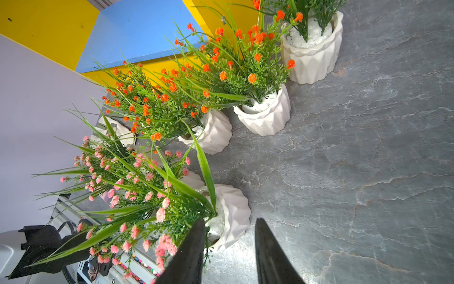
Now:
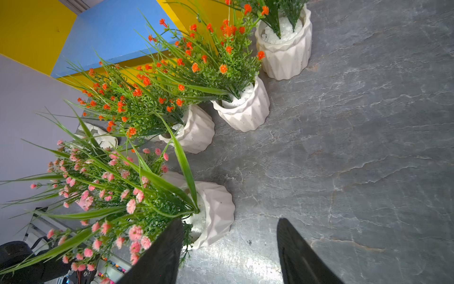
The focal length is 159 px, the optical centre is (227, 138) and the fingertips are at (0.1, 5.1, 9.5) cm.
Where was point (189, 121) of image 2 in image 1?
[208, 124]
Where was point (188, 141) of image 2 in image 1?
[206, 143]
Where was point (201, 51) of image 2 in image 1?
[227, 57]
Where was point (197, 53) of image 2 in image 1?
[222, 58]
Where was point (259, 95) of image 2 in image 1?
[282, 101]
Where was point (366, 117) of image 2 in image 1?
[397, 130]
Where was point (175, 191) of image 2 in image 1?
[197, 196]
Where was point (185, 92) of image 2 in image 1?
[209, 98]
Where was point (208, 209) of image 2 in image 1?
[226, 214]
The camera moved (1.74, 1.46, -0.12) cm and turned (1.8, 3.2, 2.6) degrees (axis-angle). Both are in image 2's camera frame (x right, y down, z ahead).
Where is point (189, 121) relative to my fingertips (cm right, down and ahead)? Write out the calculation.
Same point in image 1: (208, 124)
Lens distortion: small
Corrected for the turn = (208, 124) rotated by (-1.8, -3.2, -2.6) degrees = (198, 130)
Disparity in x = 198 − 189 = 9 px, too small to triangulate
Estimated depth ≈ 27.1 cm
Right of the camera ≈ -6.6 cm
Down from the camera ≈ -2.7 cm
From the fingertips = (right, down, depth) − fingertips = (-6.6, -2.7, 27.1) − (0.1, 5.1, 9.5) = (-6.7, -7.8, 17.6) cm
Between the fingers? no
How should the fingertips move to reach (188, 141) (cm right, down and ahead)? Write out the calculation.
Same point in image 1: (206, 143)
Lens distortion: small
Corrected for the turn = (206, 143) rotated by (-1.8, -3.2, -2.6) degrees = (197, 149)
Disparity in x = 197 − 188 = 9 px, too small to triangulate
Estimated depth ≈ 28.9 cm
Right of the camera = (x − centre x) × depth / focal length = (188 − 227) × 28.9 / 159 = -7.1 cm
Down from the camera = (y − centre y) × depth / focal length = (141 − 138) × 28.9 / 159 = 0.5 cm
From the fingertips = (right, down, depth) − fingertips = (-7.1, 0.5, 28.9) − (0.1, 5.1, 9.5) = (-7.2, -4.6, 19.4) cm
Between the fingers? no
